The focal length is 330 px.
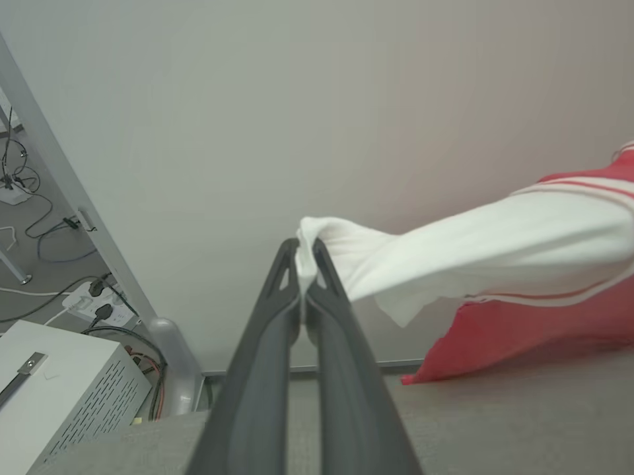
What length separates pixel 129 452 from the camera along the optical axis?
245mm

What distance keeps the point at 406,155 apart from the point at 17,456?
59.4cm

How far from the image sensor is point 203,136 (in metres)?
0.28

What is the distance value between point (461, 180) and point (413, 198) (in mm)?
48

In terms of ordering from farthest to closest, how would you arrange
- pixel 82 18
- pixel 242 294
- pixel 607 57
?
pixel 242 294 → pixel 607 57 → pixel 82 18

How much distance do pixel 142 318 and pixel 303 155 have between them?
1.119 ft

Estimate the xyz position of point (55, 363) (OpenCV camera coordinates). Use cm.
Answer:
(-41.5, 20.3, 47.4)

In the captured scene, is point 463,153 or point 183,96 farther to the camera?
point 463,153

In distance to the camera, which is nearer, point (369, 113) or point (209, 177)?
point (369, 113)

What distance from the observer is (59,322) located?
2.305ft

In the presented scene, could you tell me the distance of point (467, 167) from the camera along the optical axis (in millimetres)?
316

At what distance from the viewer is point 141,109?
10.23 inches

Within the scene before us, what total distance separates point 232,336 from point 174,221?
0.736 ft

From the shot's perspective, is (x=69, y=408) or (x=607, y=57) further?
(x=69, y=408)

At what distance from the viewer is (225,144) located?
11.24 inches

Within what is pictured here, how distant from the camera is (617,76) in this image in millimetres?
268

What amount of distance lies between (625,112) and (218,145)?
36.2 centimetres

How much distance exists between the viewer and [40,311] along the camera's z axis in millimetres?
744

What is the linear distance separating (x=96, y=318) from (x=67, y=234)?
497mm

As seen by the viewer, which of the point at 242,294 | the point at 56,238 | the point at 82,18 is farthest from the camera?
the point at 56,238

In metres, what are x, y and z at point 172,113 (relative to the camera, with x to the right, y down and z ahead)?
(-0.125, -0.107, 0.264)

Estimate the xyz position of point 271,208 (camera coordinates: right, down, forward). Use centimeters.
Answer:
(-4.8, -3.1, 33.4)

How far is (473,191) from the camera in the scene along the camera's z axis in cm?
33.5
